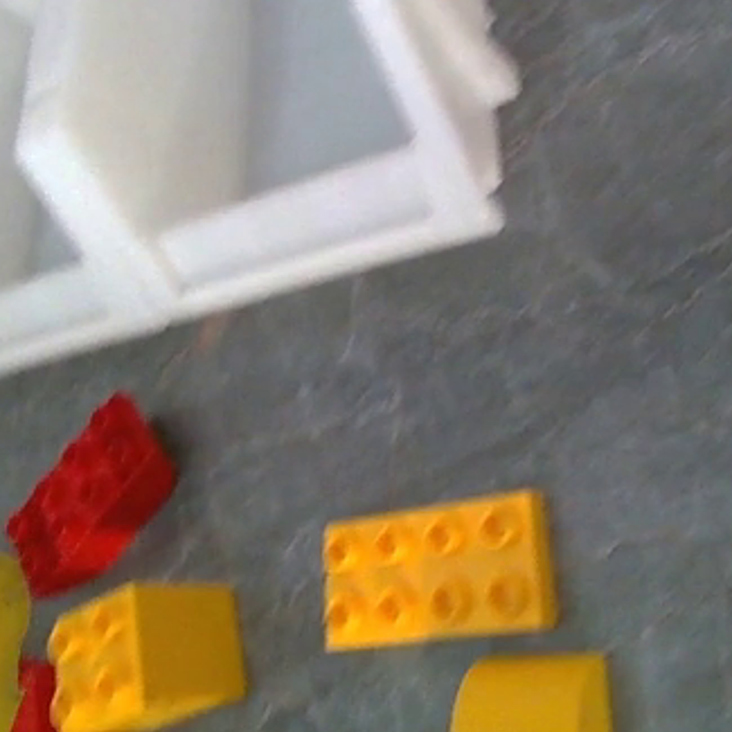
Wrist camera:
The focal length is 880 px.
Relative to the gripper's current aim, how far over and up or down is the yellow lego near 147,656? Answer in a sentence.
Move the gripper 8.4cm to the left and 12.0cm down.
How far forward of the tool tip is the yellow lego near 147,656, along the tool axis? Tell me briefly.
9.2cm from the fingertips.
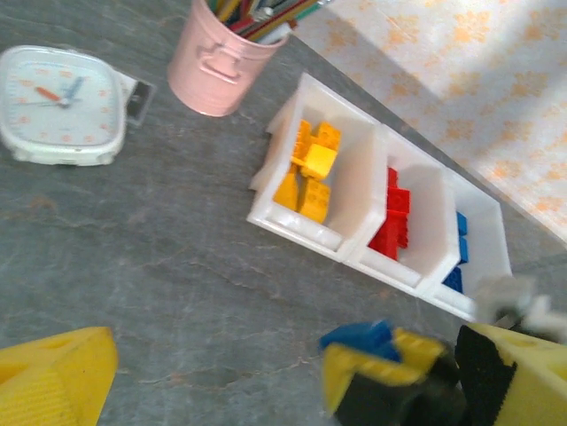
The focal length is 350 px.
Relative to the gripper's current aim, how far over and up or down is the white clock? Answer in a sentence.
Move the gripper 18.2cm to the left and 3.1cm up.
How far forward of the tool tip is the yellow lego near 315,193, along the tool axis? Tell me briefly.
31.4cm from the fingertips.
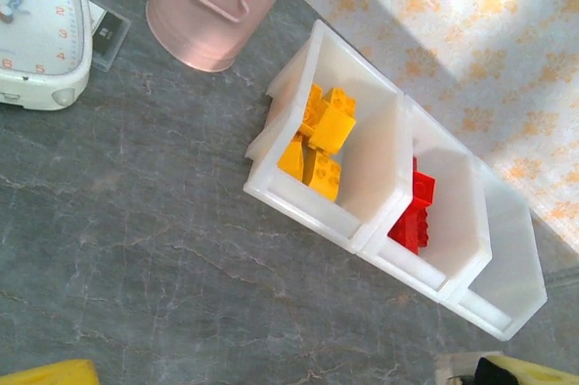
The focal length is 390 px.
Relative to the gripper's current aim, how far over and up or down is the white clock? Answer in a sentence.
Move the gripper 15.5cm to the left and 7.6cm up.
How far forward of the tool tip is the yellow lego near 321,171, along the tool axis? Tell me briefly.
28.6cm from the fingertips.
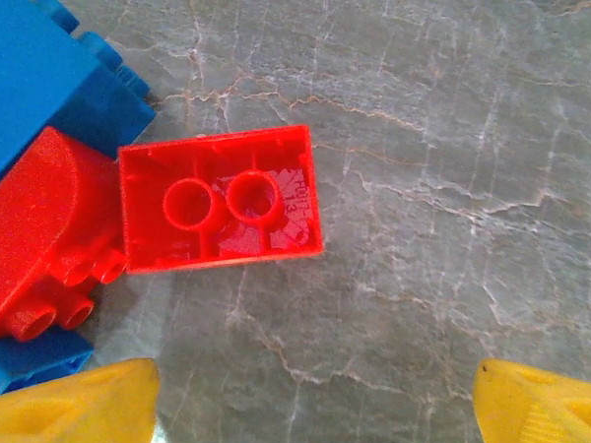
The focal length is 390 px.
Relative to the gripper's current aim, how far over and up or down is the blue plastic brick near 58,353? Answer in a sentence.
Move the gripper 6.7cm to the left and 0.1cm up.
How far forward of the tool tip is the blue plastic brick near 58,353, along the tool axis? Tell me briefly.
0.7cm from the fingertips.
